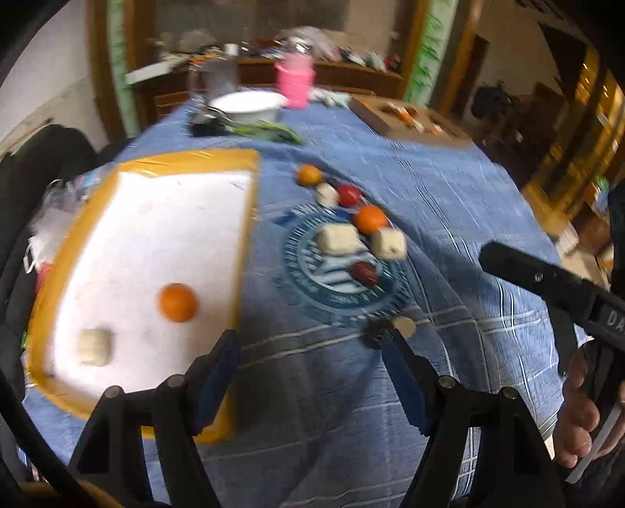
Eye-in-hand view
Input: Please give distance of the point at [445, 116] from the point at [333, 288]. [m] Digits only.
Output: 1.169
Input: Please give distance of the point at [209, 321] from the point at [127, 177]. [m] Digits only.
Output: 0.275
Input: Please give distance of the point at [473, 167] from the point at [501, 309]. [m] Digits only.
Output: 0.375
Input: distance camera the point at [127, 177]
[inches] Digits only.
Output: 10.5
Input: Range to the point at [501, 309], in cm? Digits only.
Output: 21.9
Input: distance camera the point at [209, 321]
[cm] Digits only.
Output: 19.0
